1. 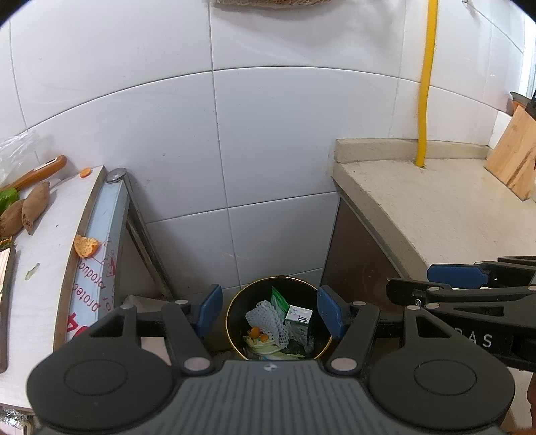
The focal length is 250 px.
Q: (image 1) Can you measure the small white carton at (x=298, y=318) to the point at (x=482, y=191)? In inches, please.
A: The straight-line distance between the small white carton at (x=298, y=318) and the point at (x=482, y=191) is 19.4 inches.
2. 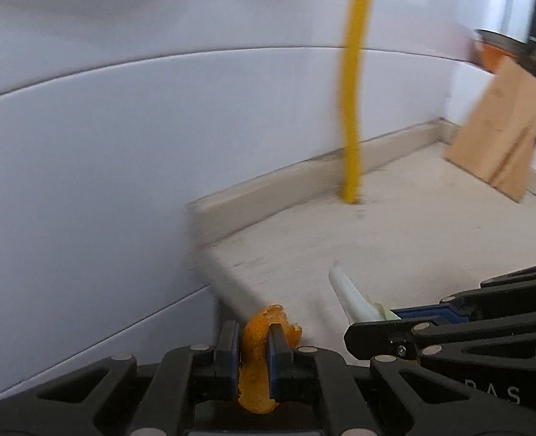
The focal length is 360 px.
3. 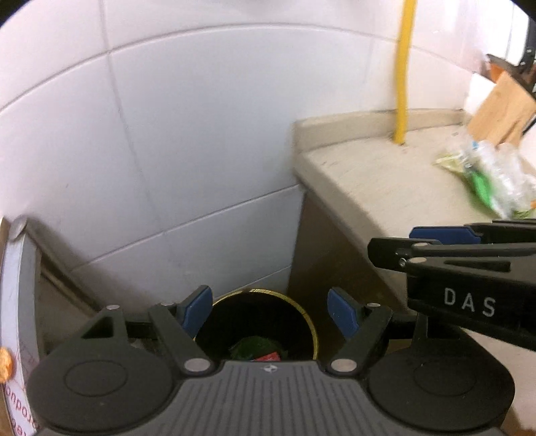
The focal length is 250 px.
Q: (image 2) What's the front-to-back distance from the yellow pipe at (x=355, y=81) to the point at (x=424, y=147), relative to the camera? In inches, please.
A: With the yellow pipe at (x=355, y=81) set to zero depth, the point at (x=424, y=147) sits at 9.3 inches.
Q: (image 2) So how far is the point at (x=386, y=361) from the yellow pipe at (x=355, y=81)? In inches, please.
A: The estimated distance from the yellow pipe at (x=355, y=81) to the point at (x=386, y=361) is 12.6 inches.
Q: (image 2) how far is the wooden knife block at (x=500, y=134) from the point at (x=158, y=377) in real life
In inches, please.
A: The straight-line distance between the point at (x=158, y=377) and the wooden knife block at (x=500, y=134) is 23.0 inches.
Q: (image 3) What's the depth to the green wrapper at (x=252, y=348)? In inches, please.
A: Looking through the camera, the green wrapper at (x=252, y=348) is about 23.4 inches away.
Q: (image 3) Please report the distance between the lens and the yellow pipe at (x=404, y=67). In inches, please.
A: In camera coordinates, the yellow pipe at (x=404, y=67) has a depth of 11.2 inches.
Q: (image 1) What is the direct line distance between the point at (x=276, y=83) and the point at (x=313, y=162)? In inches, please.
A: The actual distance between the point at (x=276, y=83) and the point at (x=313, y=162) is close to 6.2 inches.
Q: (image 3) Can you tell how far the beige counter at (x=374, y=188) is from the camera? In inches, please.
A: The camera sees the beige counter at (x=374, y=188) at a depth of 11.1 inches.
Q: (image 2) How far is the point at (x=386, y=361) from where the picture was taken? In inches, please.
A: The camera depth at the point at (x=386, y=361) is 3.7 inches.
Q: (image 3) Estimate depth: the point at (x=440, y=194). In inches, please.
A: The z-distance from the camera to the point at (x=440, y=194) is 11.1 inches.
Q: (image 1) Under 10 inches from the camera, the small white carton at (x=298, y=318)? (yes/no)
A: no
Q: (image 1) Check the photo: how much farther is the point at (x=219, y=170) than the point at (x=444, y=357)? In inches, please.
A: Relative to the camera, the point at (x=219, y=170) is deeper than the point at (x=444, y=357) by 13.1 inches.
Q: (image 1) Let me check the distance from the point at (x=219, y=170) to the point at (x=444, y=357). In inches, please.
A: The point at (x=444, y=357) lies at a distance from the point at (x=219, y=170) of about 15.0 inches.
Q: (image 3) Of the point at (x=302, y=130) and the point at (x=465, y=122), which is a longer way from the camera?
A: Between the point at (x=302, y=130) and the point at (x=465, y=122), the more distant from the lens is the point at (x=465, y=122).
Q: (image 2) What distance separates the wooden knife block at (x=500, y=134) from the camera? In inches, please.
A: The camera is separated from the wooden knife block at (x=500, y=134) by 18.7 inches.
